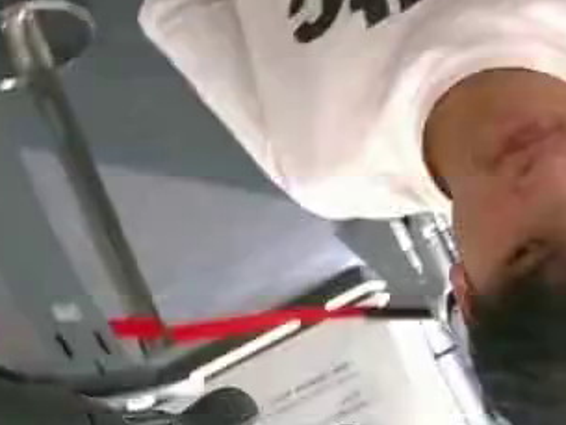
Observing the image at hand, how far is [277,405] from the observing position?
778.0cm

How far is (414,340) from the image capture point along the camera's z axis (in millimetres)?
7626

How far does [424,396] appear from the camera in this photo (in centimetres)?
748.5

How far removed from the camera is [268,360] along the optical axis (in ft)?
25.854

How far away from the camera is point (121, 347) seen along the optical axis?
1.431m
